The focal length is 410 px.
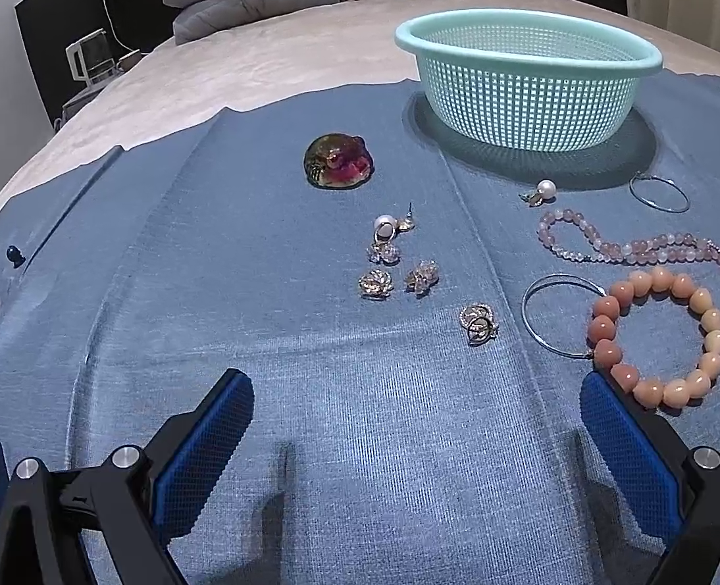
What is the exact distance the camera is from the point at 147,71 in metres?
0.809

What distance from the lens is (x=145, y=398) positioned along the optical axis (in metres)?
0.160

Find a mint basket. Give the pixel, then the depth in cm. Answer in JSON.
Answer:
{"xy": [526, 90], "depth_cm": 19.8}

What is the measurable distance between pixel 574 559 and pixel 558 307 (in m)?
0.105

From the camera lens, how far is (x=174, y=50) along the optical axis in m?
0.978

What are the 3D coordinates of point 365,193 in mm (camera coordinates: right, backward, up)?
(3, -241, 60)

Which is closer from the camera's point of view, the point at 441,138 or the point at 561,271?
the point at 561,271

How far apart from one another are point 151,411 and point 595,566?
177 mm

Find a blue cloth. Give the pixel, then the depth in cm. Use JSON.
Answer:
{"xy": [351, 488], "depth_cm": 12.6}

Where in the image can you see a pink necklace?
[660,251]

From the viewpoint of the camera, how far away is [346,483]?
0.128 meters

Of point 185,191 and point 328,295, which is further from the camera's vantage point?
point 185,191

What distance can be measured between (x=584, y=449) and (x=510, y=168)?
7.26 inches

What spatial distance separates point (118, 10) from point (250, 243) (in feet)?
6.118

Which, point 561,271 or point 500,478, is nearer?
point 500,478

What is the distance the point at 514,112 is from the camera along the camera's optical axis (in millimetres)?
214

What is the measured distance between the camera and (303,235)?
22.0 centimetres

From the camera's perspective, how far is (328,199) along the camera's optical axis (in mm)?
243

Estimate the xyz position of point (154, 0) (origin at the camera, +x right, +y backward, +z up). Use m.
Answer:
(-0.939, -1.234, 1.196)

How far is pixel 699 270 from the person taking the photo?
15.2 centimetres

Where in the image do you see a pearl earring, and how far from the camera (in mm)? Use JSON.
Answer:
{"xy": [541, 192], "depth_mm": 212}

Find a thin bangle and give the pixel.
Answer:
(555, 314)

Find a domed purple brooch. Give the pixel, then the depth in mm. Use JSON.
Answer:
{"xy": [339, 160], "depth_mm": 242}
